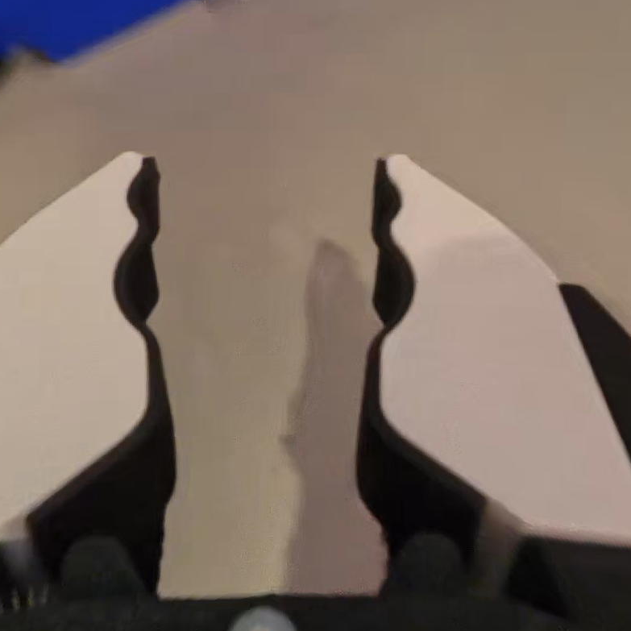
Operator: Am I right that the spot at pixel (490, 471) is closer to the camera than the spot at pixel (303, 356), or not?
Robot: yes
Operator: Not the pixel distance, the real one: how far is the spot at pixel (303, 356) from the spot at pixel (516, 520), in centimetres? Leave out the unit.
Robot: 20
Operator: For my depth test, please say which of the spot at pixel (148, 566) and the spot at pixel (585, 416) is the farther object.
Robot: spot at pixel (148, 566)
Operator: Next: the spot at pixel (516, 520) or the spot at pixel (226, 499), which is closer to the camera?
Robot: spot at pixel (516, 520)
